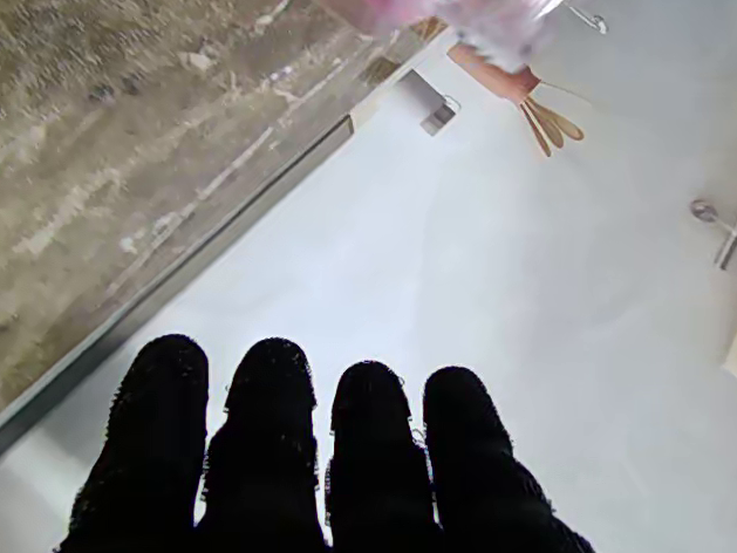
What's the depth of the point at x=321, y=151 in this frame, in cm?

56.2 centimeters

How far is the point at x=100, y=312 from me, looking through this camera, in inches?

16.6 inches

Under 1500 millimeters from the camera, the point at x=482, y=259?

yep

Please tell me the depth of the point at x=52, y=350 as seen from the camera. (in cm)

40.1 centimeters

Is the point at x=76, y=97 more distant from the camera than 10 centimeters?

yep

